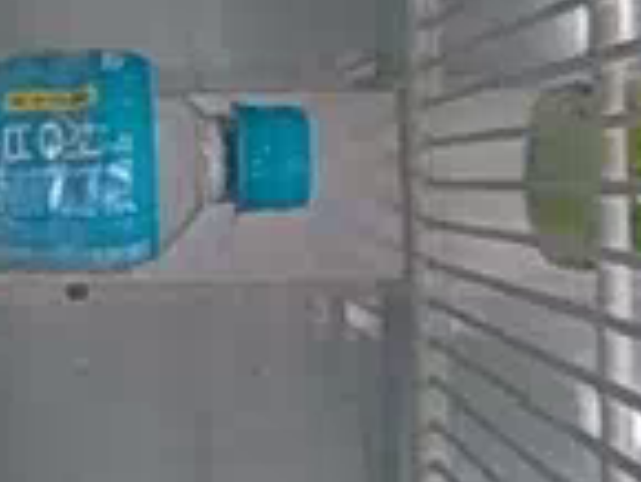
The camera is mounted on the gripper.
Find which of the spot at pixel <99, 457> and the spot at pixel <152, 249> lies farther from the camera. the spot at pixel <99, 457>
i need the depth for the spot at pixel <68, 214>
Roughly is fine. 0.24 m
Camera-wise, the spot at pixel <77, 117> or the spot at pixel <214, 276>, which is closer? the spot at pixel <77, 117>
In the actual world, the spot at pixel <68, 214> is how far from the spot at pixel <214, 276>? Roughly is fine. 0.18 m
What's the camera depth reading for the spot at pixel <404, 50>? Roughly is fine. 0.43 m
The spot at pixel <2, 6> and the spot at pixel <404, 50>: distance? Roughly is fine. 0.18 m
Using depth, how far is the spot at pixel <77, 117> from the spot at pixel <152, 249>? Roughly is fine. 0.04 m
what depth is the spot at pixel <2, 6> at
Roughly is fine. 0.41 m
